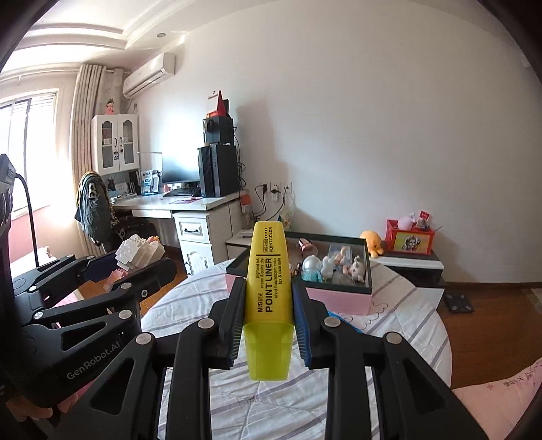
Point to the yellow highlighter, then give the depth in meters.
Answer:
(269,298), 0.106 meters

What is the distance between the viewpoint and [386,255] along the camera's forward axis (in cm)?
116.4

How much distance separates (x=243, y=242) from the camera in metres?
1.401

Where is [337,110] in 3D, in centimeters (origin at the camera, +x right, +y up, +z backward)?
(49.7, 86.6, -124.3)

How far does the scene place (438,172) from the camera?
1089 mm

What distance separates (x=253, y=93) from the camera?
1.406 metres

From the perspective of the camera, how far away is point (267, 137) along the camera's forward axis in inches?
58.56

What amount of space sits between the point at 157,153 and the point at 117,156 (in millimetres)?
528

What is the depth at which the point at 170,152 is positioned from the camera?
1666 mm

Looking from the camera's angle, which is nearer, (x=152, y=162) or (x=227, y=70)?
(x=227, y=70)

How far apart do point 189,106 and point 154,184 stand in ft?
3.005

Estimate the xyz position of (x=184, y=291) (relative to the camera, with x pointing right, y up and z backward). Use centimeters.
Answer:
(-18.0, -13.0, -41.9)

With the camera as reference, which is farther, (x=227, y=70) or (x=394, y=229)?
(x=227, y=70)

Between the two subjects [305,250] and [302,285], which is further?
[305,250]

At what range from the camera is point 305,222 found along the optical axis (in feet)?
5.218

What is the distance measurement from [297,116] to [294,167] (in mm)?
387

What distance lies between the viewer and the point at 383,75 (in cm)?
101.5

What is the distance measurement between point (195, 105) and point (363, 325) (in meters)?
2.053

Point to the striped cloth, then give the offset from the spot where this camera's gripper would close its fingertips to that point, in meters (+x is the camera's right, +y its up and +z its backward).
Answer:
(415, 323), offset (0.260, -0.123, -0.143)
